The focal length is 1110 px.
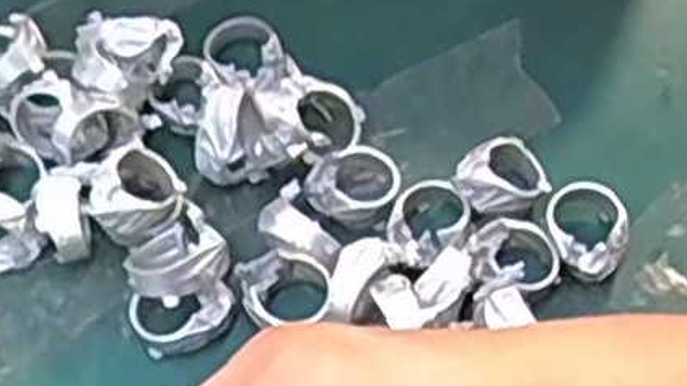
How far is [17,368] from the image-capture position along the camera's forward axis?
1.063ft

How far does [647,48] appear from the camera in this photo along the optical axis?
367 millimetres

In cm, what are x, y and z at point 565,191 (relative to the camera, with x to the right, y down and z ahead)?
(6.6, 0.0, 32.7)

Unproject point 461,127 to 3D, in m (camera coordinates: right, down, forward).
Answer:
(0.038, -0.021, 0.355)

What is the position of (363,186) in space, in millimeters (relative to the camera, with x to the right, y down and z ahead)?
(6, -2, 346)

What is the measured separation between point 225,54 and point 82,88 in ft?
0.176

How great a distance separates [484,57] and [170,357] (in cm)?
14.3

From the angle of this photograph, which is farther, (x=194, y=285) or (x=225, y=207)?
(x=225, y=207)

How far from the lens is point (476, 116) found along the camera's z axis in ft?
1.170

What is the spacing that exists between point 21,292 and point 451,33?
6.41 inches

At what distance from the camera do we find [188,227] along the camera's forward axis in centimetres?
33.3

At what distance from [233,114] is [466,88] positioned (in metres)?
0.079

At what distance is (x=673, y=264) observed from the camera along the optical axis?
324 mm

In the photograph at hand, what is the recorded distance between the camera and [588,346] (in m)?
0.222

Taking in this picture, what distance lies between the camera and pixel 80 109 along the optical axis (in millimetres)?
342

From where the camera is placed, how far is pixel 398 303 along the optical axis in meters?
0.298

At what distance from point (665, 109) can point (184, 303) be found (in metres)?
0.162

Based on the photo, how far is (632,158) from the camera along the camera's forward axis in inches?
13.48

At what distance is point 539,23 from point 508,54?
0.017 metres
